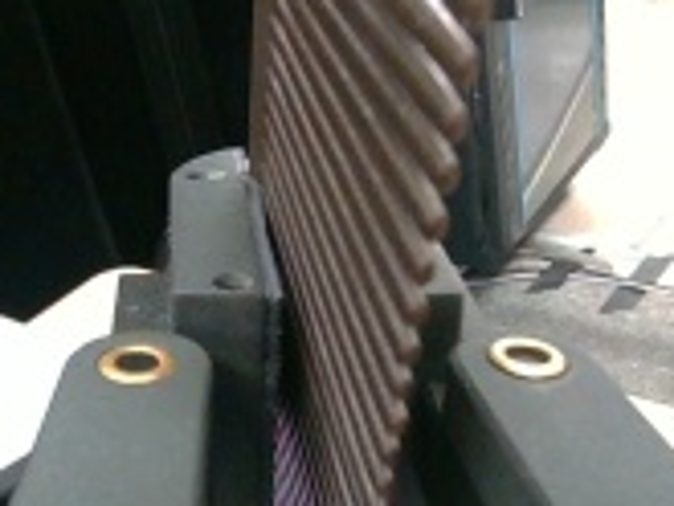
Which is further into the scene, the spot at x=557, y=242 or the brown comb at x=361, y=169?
The spot at x=557, y=242
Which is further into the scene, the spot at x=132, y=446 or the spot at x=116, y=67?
The spot at x=116, y=67
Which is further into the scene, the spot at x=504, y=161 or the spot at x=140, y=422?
The spot at x=504, y=161
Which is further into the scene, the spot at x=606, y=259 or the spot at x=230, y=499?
The spot at x=606, y=259
